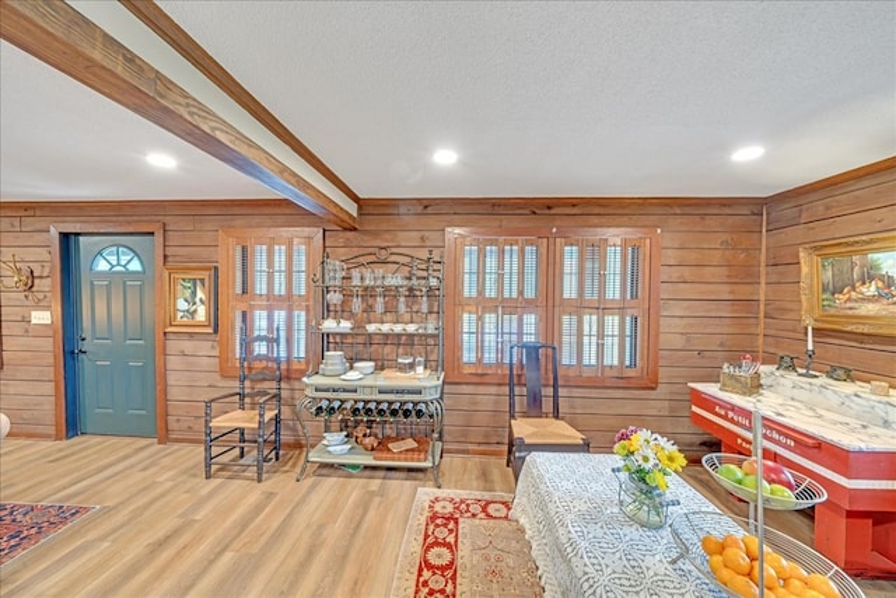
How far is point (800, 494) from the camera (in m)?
1.052
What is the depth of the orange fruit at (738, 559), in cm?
109.0
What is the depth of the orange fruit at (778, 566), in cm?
109.2
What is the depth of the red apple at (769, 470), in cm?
113.1
